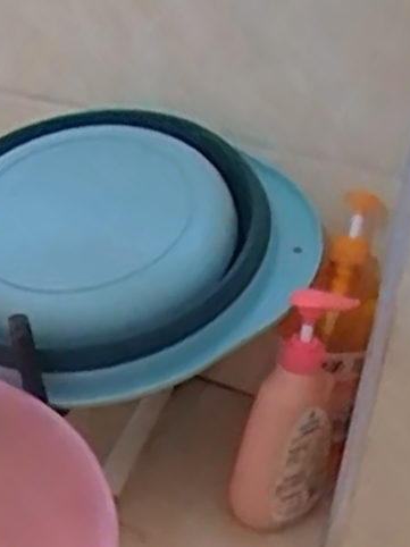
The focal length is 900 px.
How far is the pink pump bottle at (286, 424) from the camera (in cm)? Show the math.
Edge pixels: (325, 291), (266, 529)
Real size ≈ 21.6 cm
Apparent size = √((325 − 266)² + (529 − 291)²) = 245 px
Distance = focal length × real size ÷ apparent size = 900 × 21.6 ÷ 245 = 79.3 cm
